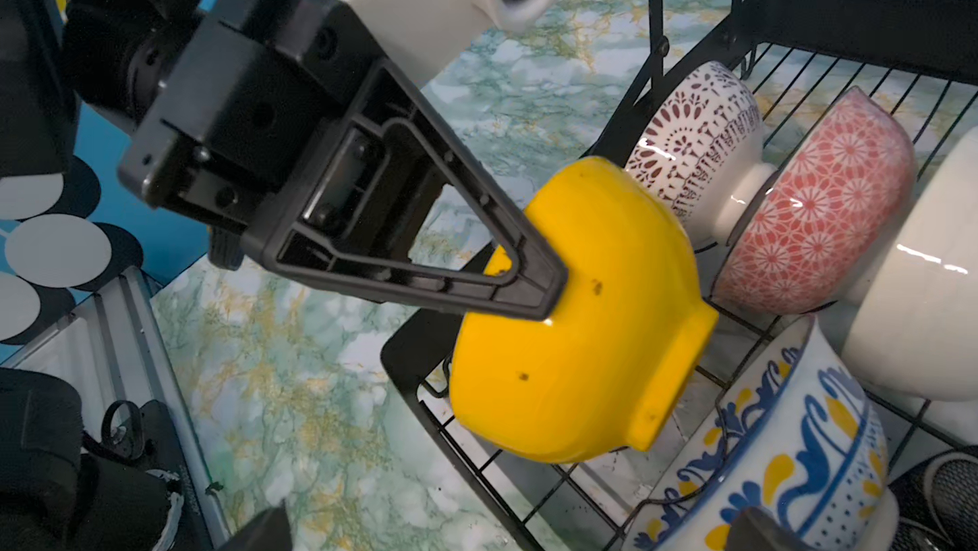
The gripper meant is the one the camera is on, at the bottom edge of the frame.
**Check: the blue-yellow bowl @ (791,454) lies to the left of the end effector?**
no

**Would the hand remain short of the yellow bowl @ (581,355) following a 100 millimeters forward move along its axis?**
no

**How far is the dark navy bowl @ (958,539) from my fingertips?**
199 millimeters

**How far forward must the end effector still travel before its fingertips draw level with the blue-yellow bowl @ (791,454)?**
36 millimeters

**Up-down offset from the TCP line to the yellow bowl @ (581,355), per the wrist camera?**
up: 12 millimeters

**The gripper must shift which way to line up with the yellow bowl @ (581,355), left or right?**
right

